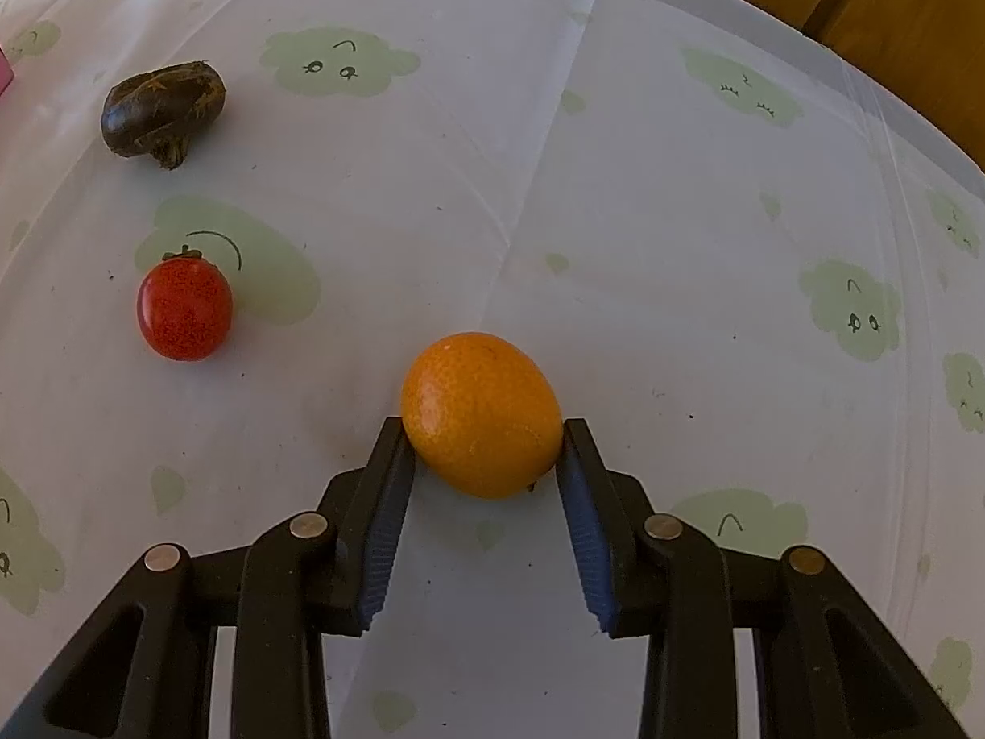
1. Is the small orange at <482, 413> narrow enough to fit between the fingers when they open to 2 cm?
No
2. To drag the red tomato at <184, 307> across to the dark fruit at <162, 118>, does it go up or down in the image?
Up
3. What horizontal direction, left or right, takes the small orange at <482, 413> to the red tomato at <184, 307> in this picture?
Left
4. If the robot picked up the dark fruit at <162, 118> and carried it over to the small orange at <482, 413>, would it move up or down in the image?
Down
